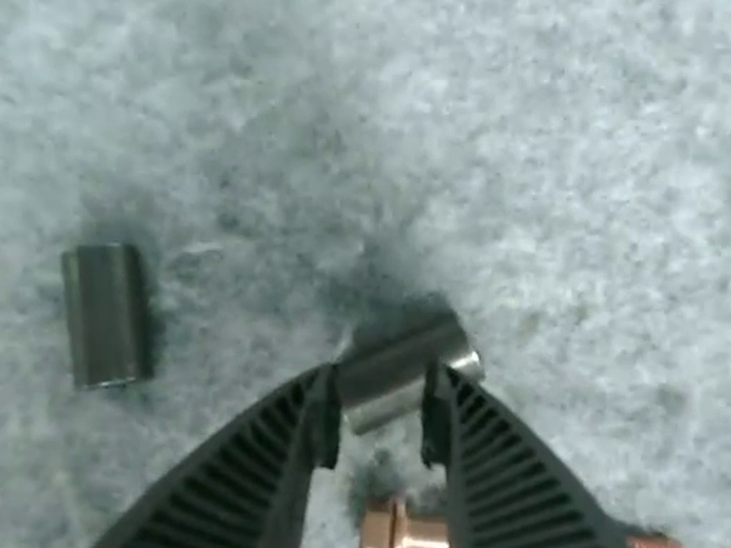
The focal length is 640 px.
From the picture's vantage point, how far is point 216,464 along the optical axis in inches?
3.78

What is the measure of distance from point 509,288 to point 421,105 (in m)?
0.052

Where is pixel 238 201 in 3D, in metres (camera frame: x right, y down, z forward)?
(-0.032, -0.019, 0.166)

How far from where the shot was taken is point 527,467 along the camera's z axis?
9.7 centimetres

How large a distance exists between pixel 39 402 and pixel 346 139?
0.100m

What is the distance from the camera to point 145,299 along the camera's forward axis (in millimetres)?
161

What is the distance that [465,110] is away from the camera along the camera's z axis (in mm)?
164

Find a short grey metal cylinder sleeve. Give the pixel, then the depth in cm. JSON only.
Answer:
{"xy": [404, 367], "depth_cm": 14.7}

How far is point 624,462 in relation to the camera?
14.9 cm

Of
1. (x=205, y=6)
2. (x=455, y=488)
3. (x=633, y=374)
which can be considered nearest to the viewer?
(x=455, y=488)

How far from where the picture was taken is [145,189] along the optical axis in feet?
0.553

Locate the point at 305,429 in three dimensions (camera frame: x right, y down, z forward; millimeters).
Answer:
(-10, 26, 111)

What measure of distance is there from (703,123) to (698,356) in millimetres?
58

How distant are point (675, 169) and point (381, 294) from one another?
0.080m

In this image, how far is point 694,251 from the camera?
154mm

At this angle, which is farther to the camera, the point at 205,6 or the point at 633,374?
the point at 205,6

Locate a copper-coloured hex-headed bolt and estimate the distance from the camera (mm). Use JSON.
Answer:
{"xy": [401, 538], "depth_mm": 141}

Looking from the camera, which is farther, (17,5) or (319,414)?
(17,5)

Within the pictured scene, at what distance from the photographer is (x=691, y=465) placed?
0.485ft
